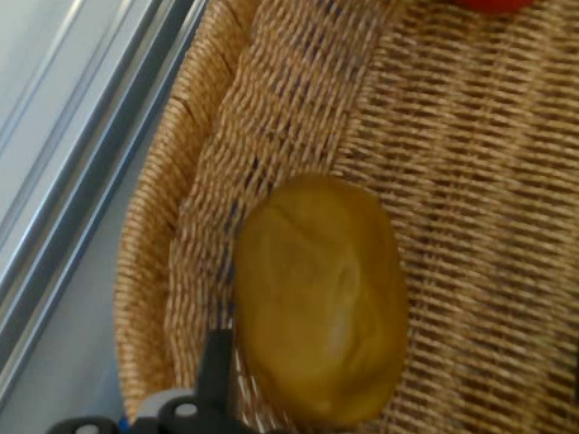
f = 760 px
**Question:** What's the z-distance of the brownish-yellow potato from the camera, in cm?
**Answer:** 24.6

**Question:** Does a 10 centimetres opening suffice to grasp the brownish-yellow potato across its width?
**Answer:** yes

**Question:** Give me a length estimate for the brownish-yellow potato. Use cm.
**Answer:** 8.7

